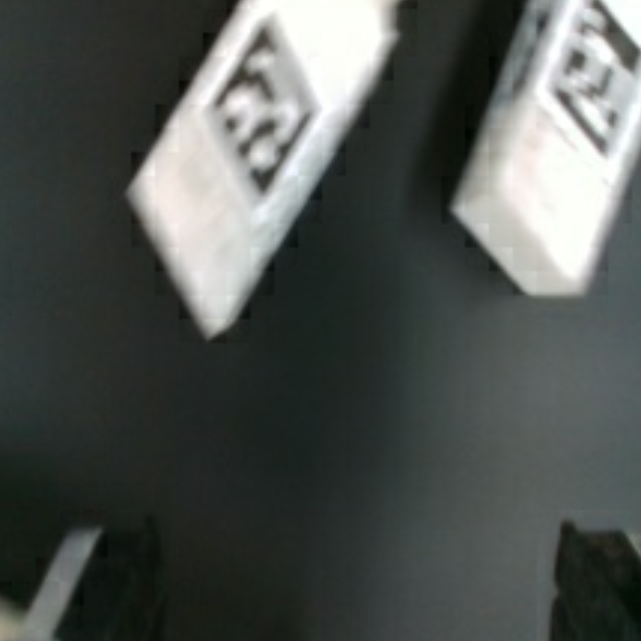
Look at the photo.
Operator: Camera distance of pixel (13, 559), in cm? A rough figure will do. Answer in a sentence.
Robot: Pixel (13, 559) is at a depth of 15 cm.
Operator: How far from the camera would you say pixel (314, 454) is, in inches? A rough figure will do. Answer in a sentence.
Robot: From where the picture was taken, pixel (314, 454) is about 6 in away.
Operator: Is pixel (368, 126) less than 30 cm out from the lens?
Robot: Yes
